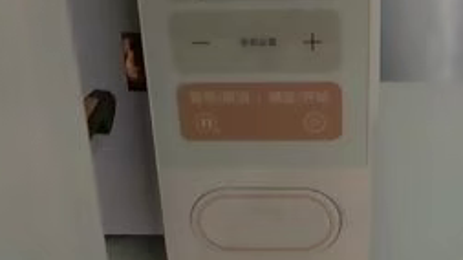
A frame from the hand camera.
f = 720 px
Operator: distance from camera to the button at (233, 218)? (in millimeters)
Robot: 276 mm
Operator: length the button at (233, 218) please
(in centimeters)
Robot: 5.7 cm
